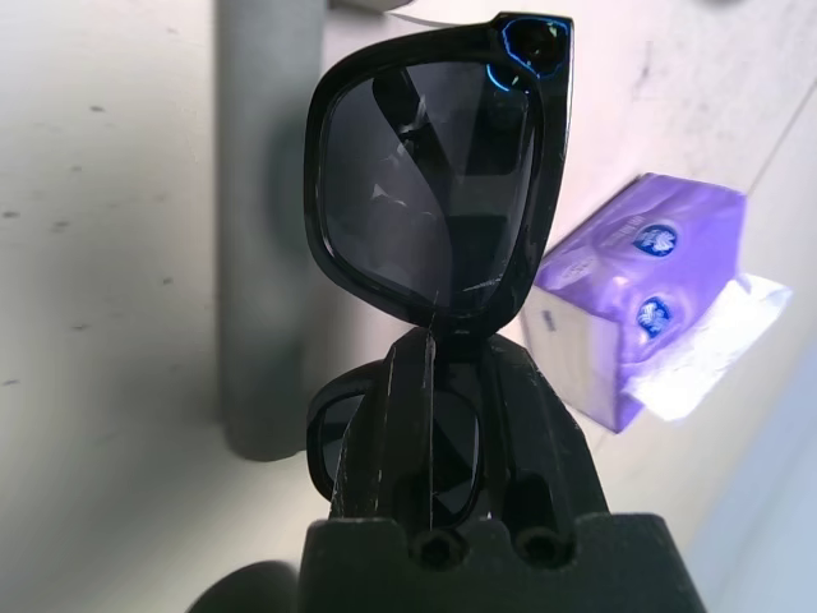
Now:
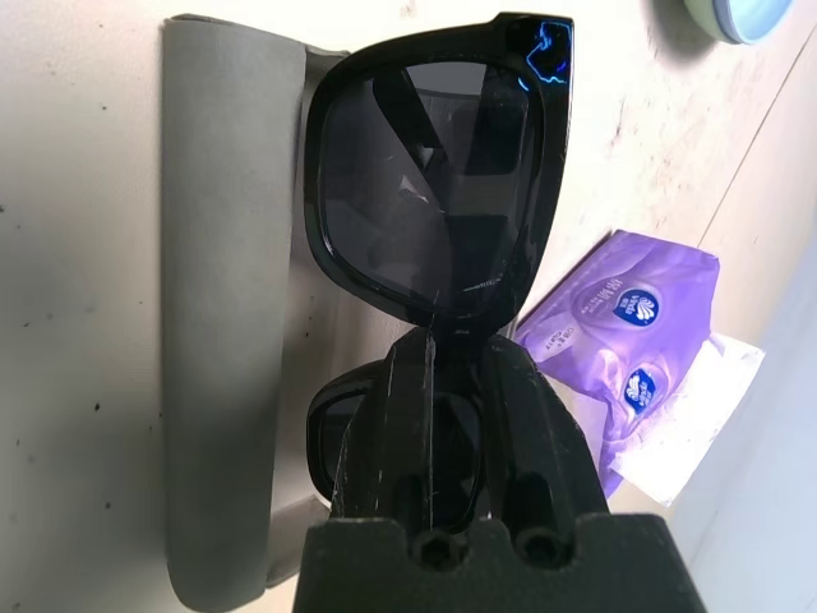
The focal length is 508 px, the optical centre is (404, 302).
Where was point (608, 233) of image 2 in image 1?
[636, 176]
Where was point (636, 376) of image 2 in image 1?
[651, 303]
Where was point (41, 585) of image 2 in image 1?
[126, 425]
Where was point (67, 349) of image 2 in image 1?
[143, 228]
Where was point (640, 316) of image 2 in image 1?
[658, 247]
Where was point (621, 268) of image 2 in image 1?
[645, 207]
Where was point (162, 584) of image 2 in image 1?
[217, 447]
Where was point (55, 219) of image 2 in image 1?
[134, 119]
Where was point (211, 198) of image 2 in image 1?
[252, 103]
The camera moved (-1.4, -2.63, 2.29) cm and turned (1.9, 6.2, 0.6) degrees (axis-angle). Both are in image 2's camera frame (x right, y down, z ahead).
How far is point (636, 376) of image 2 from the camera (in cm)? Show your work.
In image 1: (651, 303)
Lens distortion: small
Corrected for the turn = (651, 303) rotated by (-1.9, -6.2, -0.6) degrees = (586, 317)
Shift in y = 317 - 376 = -59 px
Pixels from centre = 317 - 302 = 15 px
Depth = (focal length * move down - pixels from centre * move ahead) / shift = (508 * (-2.63) - 15 * 2.29) / (-59) = (-1336.04 - 34.35) / (-59) = -1370.39 / (-59) = 23.2 cm
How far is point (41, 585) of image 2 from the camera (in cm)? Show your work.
In image 1: (126, 425)
Lens distortion: small
Corrected for the turn = (126, 425) rotated by (-1.9, -6.2, -0.6) degrees = (48, 456)
Shift in y = 456 - 585 = -129 px
Pixels from centre = 456 - 302 = 154 px
Depth = (focal length * move down - pixels from centre * move ahead) / shift = (508 * (-2.63) - 154 * 2.29) / (-129) = (-1336.04 - 352.66) / (-129) = -1688.7 / (-129) = 13.1 cm
